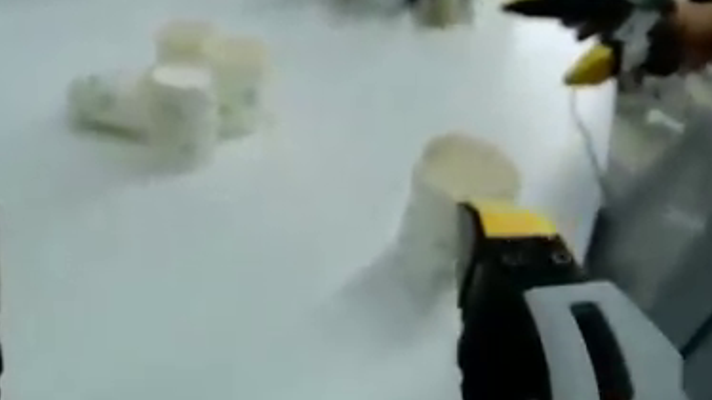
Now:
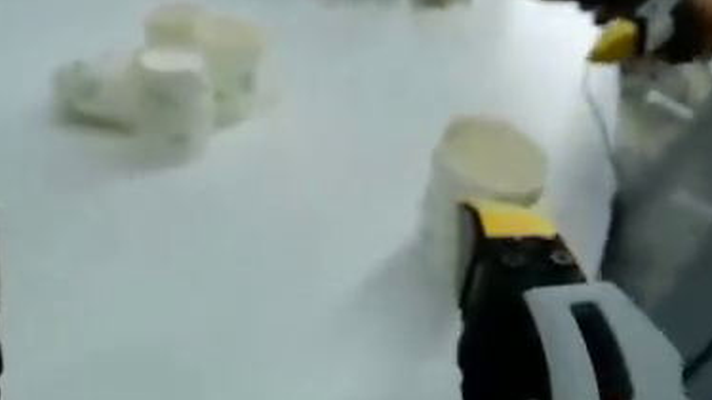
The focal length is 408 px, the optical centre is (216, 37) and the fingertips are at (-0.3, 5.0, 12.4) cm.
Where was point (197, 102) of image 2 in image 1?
[203, 116]
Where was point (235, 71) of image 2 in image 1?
[239, 87]
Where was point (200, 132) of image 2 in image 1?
[206, 143]
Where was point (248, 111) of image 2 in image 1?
[252, 125]
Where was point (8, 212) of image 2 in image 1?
[10, 213]
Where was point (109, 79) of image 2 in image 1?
[123, 92]
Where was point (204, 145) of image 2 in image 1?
[210, 155]
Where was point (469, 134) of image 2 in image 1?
[449, 152]
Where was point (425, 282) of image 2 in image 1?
[407, 291]
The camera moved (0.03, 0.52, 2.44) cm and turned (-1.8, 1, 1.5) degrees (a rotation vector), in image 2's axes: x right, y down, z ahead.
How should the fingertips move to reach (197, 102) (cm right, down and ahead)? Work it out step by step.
Match in image 1: (203, 116)
Lens distortion: small
Corrected for the turn = (203, 116) rotated by (1.8, -1, -1.5) degrees = (198, 103)
Parallax in x = 198 − 197 = 1 px, too small to triangulate
Depth by eye ≈ 30.3 cm
Right of the camera = (x − centre x) × depth ÷ focal length = (197 − 216) × 30.3 ÷ 408 = -1.4 cm
Down from the camera = (y − centre y) × depth ÷ focal length = (102 − 37) × 30.3 ÷ 408 = 4.8 cm
From the fingertips = (right, down, depth) − fingertips = (-1.4, 4.8, 30.3) − (-0.3, 5.0, 12.4) = (-1.1, -0.2, 17.9) cm
Between the fingers? no
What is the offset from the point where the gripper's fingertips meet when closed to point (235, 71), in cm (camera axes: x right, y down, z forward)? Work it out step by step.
Match in image 1: (239, 87)
Lens distortion: small
Corrected for the turn = (239, 87) rotated by (1.8, -1, -1.5) degrees = (233, 73)
Parallax in x = 233 − 235 = -2 px, too small to triangulate
Depth by eye ≈ 35.3 cm
Right of the camera = (x − centre x) × depth ÷ focal length = (235 − 216) × 35.3 ÷ 408 = 1.6 cm
Down from the camera = (y − centre y) × depth ÷ focal length = (71 − 37) × 35.3 ÷ 408 = 2.9 cm
From the fingertips = (right, down, depth) − fingertips = (1.6, 2.9, 35.3) − (-0.3, 5.0, 12.4) = (1.9, -2.1, 22.9) cm
Between the fingers? no
